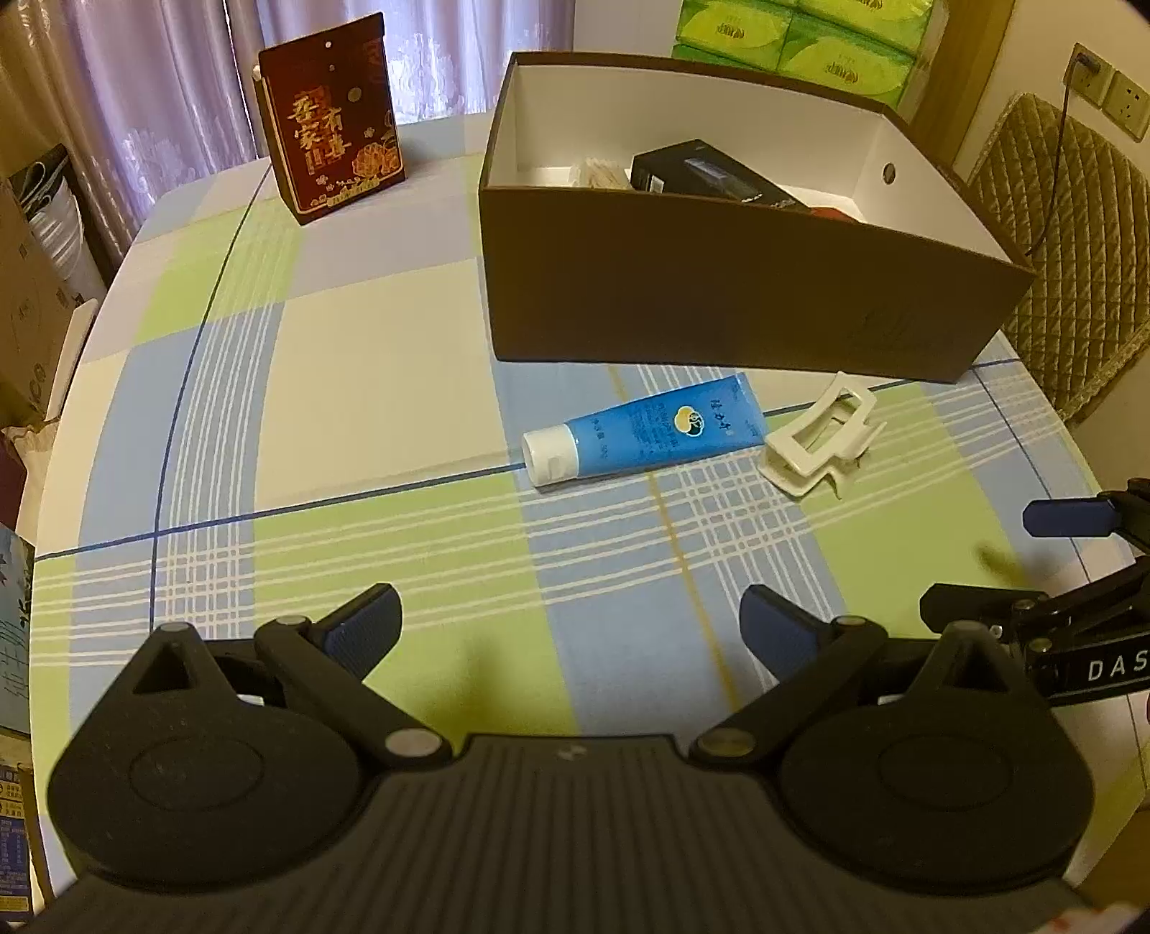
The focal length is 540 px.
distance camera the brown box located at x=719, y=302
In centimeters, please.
27.3
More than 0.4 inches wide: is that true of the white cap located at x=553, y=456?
yes
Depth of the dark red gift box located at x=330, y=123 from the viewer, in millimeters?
325
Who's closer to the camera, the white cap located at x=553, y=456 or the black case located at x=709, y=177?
white cap
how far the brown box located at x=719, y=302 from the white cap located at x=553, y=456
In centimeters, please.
12.2
